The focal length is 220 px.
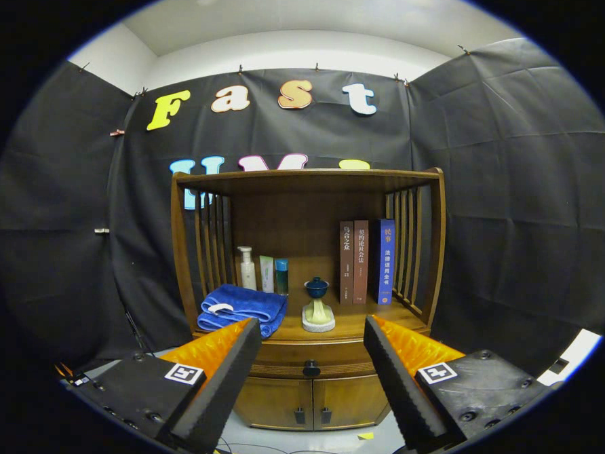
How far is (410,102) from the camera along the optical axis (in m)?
1.093

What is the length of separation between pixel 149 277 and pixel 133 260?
0.158 metres

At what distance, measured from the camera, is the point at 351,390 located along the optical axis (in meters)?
0.400

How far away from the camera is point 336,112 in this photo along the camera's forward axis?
3.532 feet

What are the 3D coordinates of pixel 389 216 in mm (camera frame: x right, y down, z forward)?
(297, -41, 718)

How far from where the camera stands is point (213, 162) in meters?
1.052

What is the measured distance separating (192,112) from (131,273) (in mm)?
1158

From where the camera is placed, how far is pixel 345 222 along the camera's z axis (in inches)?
22.67

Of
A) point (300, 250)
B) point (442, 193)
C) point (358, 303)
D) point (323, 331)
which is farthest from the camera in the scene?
point (300, 250)

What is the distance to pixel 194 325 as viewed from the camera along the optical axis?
410mm

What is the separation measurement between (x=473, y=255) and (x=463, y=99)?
0.892 metres

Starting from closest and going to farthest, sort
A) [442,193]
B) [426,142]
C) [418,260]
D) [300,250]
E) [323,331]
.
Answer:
[442,193], [323,331], [418,260], [300,250], [426,142]

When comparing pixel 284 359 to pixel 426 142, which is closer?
pixel 284 359

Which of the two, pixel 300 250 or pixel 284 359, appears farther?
pixel 300 250

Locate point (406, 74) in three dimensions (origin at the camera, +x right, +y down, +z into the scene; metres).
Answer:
(0.719, -1.266, 1.086)

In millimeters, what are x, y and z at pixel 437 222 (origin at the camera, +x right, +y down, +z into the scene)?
(279, -11, 402)

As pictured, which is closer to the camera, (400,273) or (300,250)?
(400,273)

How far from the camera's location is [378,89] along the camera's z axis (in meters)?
1.088

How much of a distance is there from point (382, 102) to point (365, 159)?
19.06 inches

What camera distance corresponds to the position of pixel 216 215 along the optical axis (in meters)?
0.601

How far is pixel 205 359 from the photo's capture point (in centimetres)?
8.3

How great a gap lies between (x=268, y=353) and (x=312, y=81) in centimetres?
149.1

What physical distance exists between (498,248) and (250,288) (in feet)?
3.046
